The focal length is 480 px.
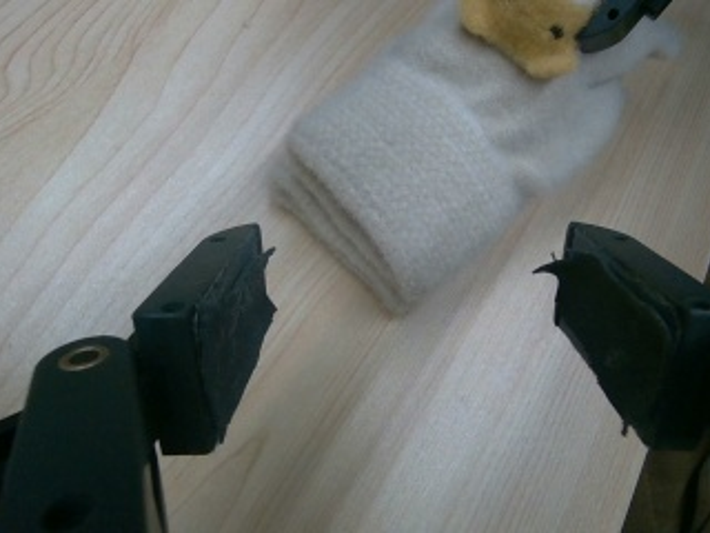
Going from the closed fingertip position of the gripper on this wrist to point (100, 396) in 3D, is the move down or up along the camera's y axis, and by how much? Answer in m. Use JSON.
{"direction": "down", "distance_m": 0.022}

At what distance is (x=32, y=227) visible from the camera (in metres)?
0.169

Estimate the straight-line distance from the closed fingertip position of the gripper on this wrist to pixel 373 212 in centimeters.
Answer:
5.9

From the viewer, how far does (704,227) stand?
22.0cm

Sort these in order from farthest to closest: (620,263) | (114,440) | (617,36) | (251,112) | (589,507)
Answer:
(251,112), (589,507), (617,36), (620,263), (114,440)

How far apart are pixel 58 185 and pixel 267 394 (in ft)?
0.344

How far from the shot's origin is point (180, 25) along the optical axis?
20.9 centimetres

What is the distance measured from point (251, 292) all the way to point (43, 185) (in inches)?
4.84

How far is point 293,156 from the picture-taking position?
175mm

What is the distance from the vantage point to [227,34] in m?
0.211

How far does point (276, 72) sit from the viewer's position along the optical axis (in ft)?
0.684

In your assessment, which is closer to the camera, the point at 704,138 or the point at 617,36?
the point at 617,36

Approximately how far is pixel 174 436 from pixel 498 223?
12.9 centimetres

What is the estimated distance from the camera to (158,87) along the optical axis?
19.6 centimetres

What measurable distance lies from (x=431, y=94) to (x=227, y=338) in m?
0.118

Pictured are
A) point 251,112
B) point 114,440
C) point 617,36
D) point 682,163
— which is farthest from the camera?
point 682,163

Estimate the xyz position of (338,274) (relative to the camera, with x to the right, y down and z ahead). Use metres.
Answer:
(-0.006, 0.003, 0.182)

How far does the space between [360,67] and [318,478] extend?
0.557 feet

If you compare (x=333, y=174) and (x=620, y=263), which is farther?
(x=333, y=174)

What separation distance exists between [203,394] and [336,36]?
0.630 feet

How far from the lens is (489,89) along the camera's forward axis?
0.163 metres

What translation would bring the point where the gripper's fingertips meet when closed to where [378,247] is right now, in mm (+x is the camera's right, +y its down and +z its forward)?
(-3, -2, 59)

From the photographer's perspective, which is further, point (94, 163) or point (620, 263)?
point (94, 163)

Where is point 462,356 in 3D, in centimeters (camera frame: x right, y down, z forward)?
(4.1, 3.4, 17.9)

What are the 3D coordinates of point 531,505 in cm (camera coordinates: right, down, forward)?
(6.2, 8.4, 16.5)

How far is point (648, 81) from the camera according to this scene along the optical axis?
0.246 meters

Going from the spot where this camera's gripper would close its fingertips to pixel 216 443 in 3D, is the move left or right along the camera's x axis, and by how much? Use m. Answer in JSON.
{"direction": "left", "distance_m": 0.033}
